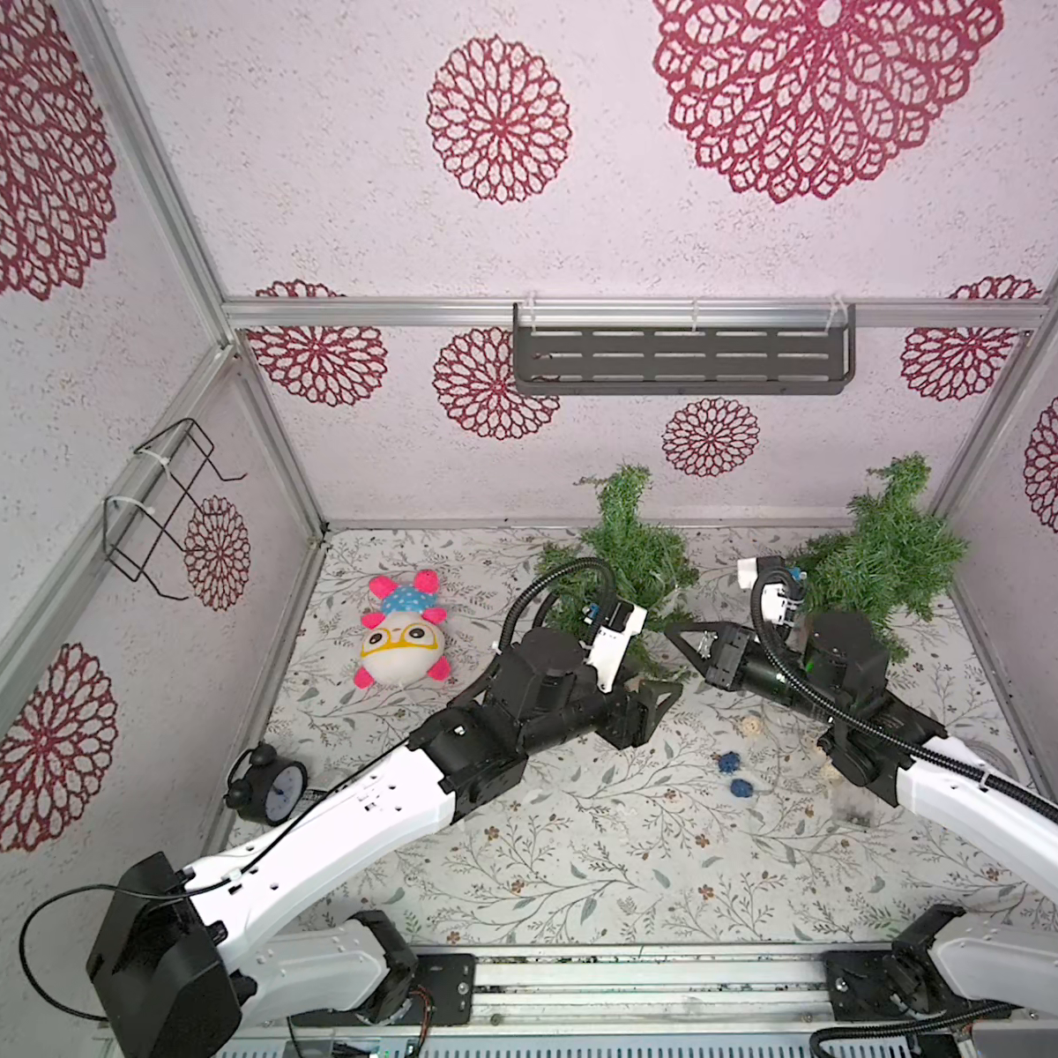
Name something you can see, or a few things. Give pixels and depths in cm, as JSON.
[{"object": "clear plastic battery box", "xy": [852, 807], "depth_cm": 89.2}, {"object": "black alarm clock", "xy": [264, 785], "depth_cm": 83.8}, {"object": "metal base rail", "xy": [576, 999], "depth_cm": 75.6}, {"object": "white pink plush toy", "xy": [403, 643], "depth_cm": 97.5}]
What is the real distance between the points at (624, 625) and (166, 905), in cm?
41.8
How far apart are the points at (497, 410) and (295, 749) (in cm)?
61.4
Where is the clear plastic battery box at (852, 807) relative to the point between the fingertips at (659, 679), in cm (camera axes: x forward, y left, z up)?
15.9, -27.6, -19.6
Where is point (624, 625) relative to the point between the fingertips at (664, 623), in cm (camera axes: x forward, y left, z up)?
-8.7, 4.8, 0.3
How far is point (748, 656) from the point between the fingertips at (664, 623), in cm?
10.7
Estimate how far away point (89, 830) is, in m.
0.729
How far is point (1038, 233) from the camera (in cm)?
88.5
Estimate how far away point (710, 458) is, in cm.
117.8
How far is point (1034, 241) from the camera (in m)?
0.892
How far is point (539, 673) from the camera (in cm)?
54.1
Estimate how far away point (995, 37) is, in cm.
72.2
